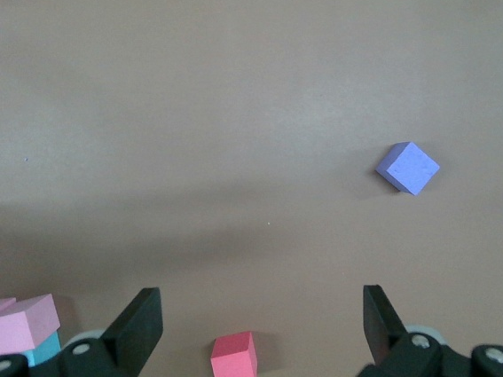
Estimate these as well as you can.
How far does the arm still need to advance before the fingertips are even with the pink block at (233,358)?
Answer: 0.333 metres
Does the pink block at (233,358) lie on the left-hand or right-hand side of the gripper?
Answer: Left
vertical gripper-frame offset to the pink block at (233,358)?
Answer: Down by 0.279 metres
